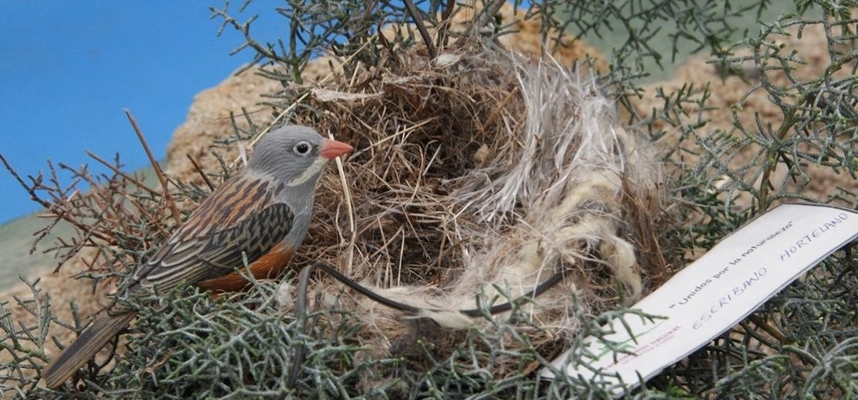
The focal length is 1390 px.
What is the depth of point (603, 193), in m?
0.560
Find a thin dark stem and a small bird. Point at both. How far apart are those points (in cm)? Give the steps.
Thin dark stem: at (156, 167), depth ~ 59.0 cm
Small bird: at (226, 234), depth ~ 55.5 cm
Gap across the image ~ 4.5 cm
Depth gap = 59.0 - 55.5 = 3.5 cm
Distance = sqrt(gap across the image**2 + depth gap**2) = sqrt(4.5**2 + 3.5**2) = 5.7 cm
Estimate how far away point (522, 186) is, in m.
0.589
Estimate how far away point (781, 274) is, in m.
0.499
